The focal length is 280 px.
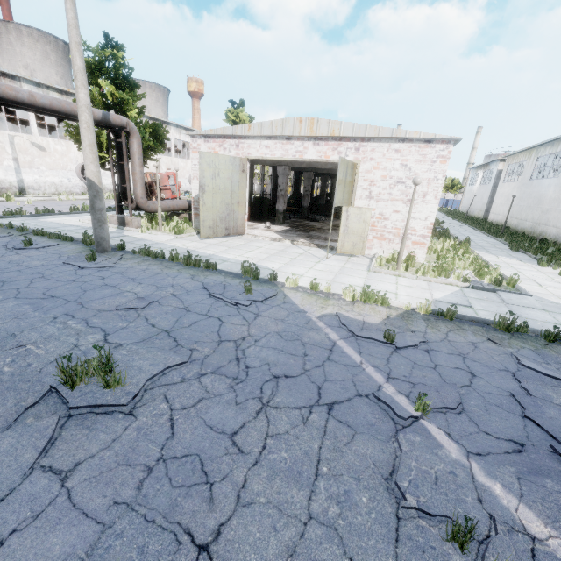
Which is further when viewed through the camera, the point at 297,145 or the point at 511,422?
the point at 297,145

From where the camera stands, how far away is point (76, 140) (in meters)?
15.3

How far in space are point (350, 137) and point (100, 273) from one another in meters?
11.0

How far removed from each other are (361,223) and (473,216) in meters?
42.0

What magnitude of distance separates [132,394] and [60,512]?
4.39ft

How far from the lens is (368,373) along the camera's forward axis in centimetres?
467

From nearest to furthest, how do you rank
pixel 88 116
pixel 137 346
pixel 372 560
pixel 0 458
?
pixel 372 560 → pixel 0 458 → pixel 137 346 → pixel 88 116

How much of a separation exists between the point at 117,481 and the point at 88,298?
5.06m

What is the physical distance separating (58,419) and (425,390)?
195 inches

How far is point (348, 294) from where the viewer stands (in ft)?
25.3

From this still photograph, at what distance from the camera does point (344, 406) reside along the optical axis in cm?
393

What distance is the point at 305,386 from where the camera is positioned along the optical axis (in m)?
4.27

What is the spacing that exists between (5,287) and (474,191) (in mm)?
56852

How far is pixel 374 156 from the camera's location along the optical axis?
1210 cm

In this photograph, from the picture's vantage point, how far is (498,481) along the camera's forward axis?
120 inches

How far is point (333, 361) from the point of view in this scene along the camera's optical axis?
493 centimetres

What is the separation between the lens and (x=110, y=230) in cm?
1436

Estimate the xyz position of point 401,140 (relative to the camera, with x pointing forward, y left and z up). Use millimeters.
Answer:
(11586, -4978, 5775)

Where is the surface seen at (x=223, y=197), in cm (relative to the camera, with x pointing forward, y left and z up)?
(1380, 283, 408)

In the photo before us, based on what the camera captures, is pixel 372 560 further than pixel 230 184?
No

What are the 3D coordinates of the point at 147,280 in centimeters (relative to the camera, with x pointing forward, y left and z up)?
(802, 380, 1)

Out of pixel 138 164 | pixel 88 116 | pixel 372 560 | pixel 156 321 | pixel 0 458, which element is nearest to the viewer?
pixel 372 560

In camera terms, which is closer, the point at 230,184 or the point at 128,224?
the point at 230,184
